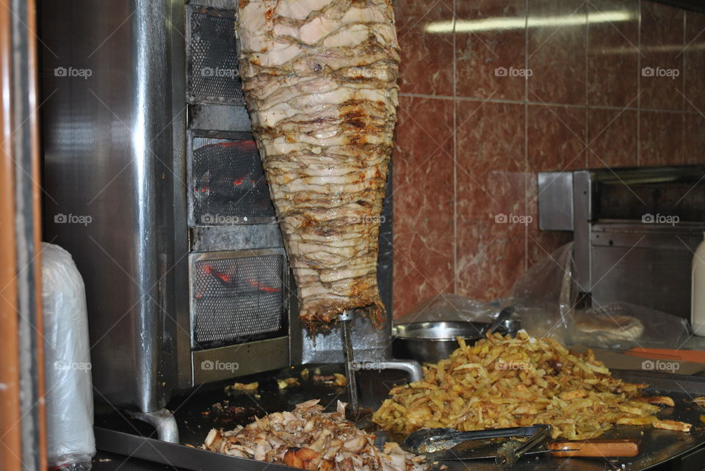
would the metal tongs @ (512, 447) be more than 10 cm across no
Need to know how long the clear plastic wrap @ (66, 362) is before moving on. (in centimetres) 28
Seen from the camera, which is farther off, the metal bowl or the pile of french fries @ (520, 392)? metal bowl
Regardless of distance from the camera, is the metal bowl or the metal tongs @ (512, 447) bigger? metal tongs
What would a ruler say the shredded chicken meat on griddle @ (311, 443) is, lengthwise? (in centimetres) 27
